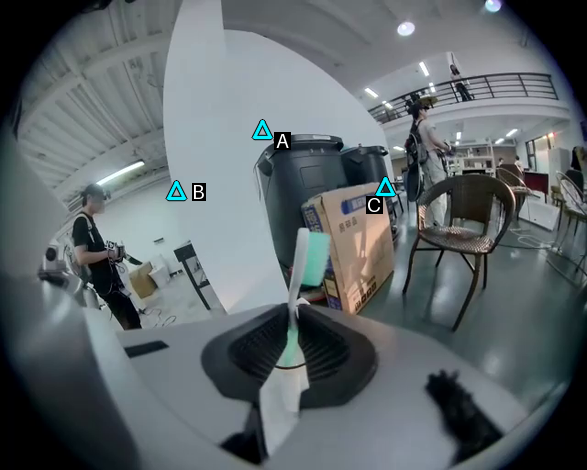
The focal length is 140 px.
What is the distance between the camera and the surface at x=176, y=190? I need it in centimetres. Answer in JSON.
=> {"estimate_cm": 30.4}
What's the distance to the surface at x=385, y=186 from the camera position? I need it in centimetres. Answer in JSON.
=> {"estimate_cm": 120.9}
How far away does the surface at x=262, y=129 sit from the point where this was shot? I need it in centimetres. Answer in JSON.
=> {"estimate_cm": 108.0}
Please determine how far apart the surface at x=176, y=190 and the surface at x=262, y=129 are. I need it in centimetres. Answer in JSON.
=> {"estimate_cm": 116.0}
